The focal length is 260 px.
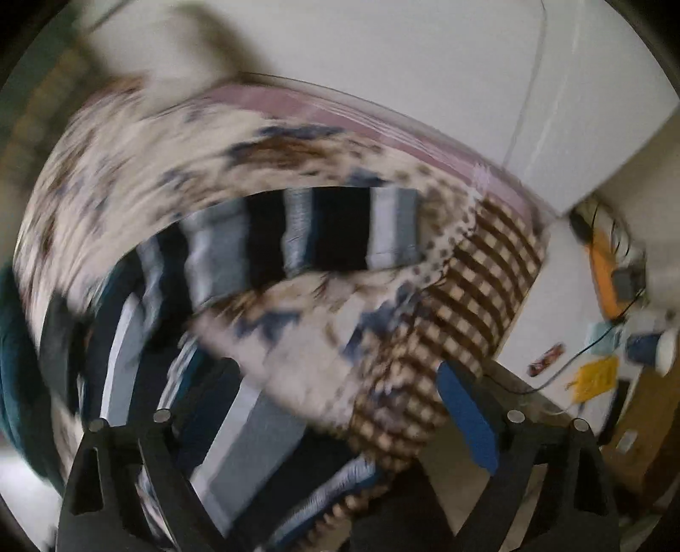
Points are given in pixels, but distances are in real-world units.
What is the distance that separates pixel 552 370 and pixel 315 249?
0.466m

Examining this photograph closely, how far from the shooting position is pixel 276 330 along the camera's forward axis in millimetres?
294

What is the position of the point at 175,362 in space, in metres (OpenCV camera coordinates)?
(-0.238, 0.108, 0.317)

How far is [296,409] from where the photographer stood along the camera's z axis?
0.279 m

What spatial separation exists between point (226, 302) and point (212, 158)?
0.772 ft

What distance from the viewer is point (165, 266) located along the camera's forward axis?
33.1 cm

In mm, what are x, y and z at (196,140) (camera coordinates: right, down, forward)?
(-254, -262, 359)

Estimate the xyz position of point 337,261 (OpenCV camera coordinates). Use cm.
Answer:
(-0.2, -3.0, 29.7)

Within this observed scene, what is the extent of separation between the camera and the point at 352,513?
256 millimetres

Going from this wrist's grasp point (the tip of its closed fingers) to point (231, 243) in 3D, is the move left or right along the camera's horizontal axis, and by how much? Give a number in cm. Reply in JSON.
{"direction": "left", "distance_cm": 14.1}

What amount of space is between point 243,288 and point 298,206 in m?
0.121

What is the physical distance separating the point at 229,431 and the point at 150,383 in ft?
0.534

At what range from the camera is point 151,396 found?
31.5 cm

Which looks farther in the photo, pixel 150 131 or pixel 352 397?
pixel 150 131

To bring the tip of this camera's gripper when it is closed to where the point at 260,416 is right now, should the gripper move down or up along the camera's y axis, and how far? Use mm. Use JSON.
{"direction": "down", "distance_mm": 122}

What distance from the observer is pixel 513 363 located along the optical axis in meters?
0.366

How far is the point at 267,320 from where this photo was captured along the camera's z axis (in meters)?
0.298

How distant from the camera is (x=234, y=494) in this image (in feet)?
0.902

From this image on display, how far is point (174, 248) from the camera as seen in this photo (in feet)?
1.093

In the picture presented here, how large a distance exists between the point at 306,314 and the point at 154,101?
54.9 centimetres

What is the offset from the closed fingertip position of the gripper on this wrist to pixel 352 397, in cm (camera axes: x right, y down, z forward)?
(1.3, 8.4, 14.2)

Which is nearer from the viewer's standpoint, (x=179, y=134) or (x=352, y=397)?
(x=352, y=397)

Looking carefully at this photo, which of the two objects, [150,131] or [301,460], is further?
[150,131]

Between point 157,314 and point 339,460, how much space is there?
0.325m

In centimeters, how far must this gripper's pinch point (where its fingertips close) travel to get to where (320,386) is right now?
16.6
